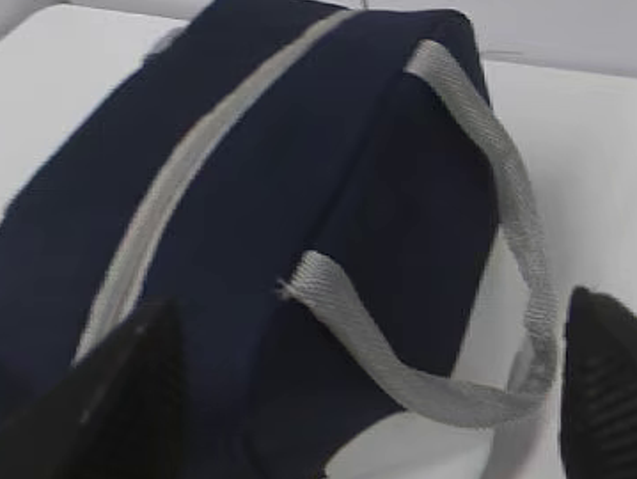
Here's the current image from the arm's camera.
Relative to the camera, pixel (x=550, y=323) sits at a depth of 35cm.
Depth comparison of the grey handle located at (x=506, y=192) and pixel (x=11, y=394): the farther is the grey handle located at (x=506, y=192).
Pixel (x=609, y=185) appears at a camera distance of 52cm.
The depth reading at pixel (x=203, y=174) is 31cm.
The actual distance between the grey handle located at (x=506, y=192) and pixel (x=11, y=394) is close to 20cm.
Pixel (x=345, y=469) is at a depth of 33cm.
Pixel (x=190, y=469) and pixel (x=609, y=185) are 34cm apart.
